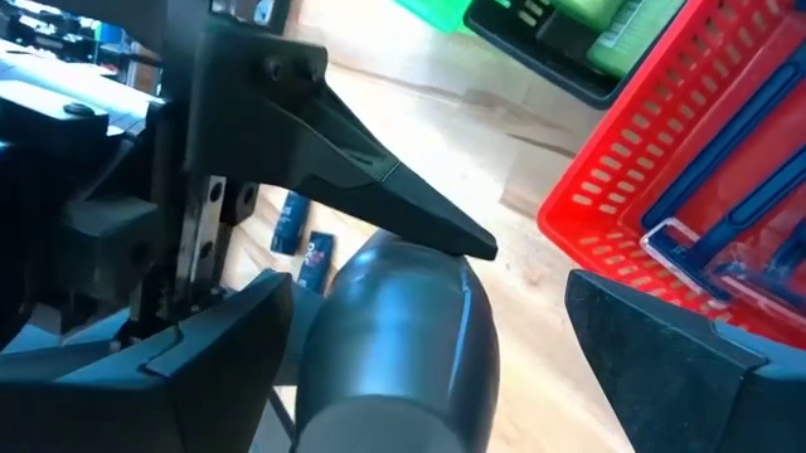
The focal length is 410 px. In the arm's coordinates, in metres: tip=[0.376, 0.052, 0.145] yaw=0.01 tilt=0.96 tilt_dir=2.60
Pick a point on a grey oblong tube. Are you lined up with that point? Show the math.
Grey oblong tube: at (398, 390)
Spot straight below the gripper: (441, 296)
Offset right in the image ≈ 0.028 m (measured in the arm's xy plane; from this camera angle, the point appears left of the landing spot)
Offset up in the image ≈ -0.010 m
Image right, in the arm's axes = (cos(yaw), sin(yaw)) = (cos(0.01), sin(0.01)) = (1.000, 0.010)
Image up, in the arm's axes = (-sin(yaw), cos(yaw)) = (-0.010, 1.000)
Move = offset right * image right + offset up * image up = 0.028 * (1.000, 0.010) + (-0.010) * (-0.010, 1.000) = (0.028, -0.010) m
Goal = tip + move = (0.376, 0.052) + (0.028, -0.010) = (0.404, 0.042) m
Length of the move = sqrt(0.028^2 + (-0.010)^2) = 0.030 m
Lined up (within 0.02 m)? 0.030 >= 0.02, so no
